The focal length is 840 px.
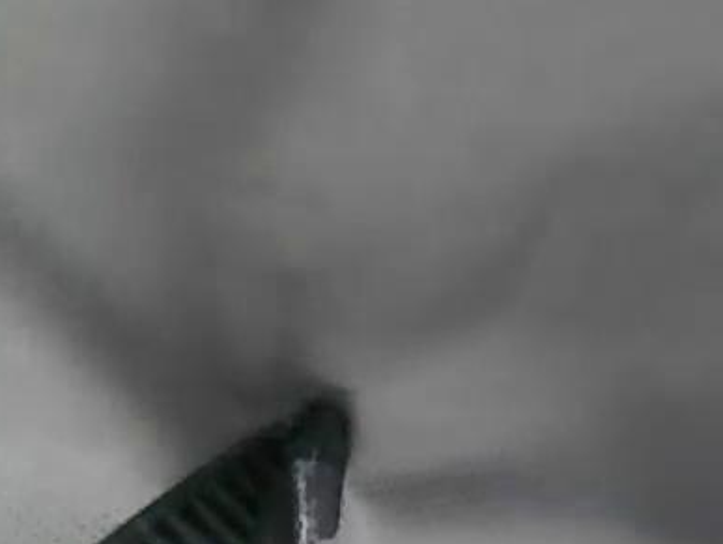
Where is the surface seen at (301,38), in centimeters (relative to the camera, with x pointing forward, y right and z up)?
(9.5, -0.7, 2.6)

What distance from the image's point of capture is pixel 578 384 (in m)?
0.12

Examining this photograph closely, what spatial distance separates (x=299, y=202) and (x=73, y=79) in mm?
30

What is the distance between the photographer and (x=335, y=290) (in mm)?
115

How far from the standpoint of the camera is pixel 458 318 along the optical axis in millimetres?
115

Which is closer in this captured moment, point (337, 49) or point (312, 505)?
point (337, 49)

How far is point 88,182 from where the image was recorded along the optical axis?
0.351 ft

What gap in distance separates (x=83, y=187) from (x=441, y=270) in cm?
4.7

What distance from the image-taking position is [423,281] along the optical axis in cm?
11.3

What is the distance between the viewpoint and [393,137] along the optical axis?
0.333 ft

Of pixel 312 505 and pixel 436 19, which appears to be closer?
pixel 436 19

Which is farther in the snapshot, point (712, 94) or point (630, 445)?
point (630, 445)

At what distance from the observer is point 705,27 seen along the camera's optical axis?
0.09 metres

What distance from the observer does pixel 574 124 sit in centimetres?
9.9

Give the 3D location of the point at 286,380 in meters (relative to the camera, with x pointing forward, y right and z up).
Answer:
(0.123, -0.011, -0.016)

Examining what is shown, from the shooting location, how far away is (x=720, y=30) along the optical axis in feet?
0.30

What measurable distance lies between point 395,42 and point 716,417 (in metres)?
0.07

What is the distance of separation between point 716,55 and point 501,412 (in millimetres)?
56

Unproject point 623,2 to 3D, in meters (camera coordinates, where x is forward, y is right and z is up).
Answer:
(0.091, 0.028, 0.029)
